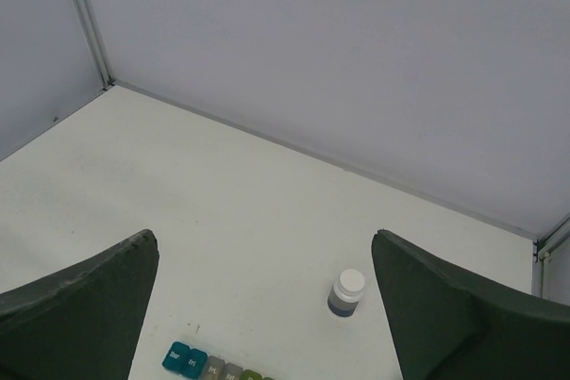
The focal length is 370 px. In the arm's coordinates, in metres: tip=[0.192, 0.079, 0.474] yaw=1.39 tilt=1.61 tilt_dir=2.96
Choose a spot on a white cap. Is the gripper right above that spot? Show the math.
White cap: at (348, 288)
Going straight down, the gripper lands: below the image
Error right in the image: about 0.132 m
Error up in the image: about 0.172 m
Image right, in the arm's axes = (cos(yaw), sin(yaw)) = (cos(1.39), sin(1.39)) = (0.180, 0.984)
Image up, in the arm's axes = (-sin(yaw), cos(yaw)) = (-0.984, 0.180)
Move = error right * image right + error up * image up = 0.132 * (0.180, 0.984) + 0.172 * (-0.984, 0.180) = (-0.145, 0.161) m
Goal = tip + move = (0.192, 0.079) + (-0.145, 0.161) = (0.047, 0.240) m
Length of the move = sqrt((-0.145)^2 + 0.161^2) = 0.217 m
Lined up (within 0.02 m)? 0.217 >= 0.02, so no
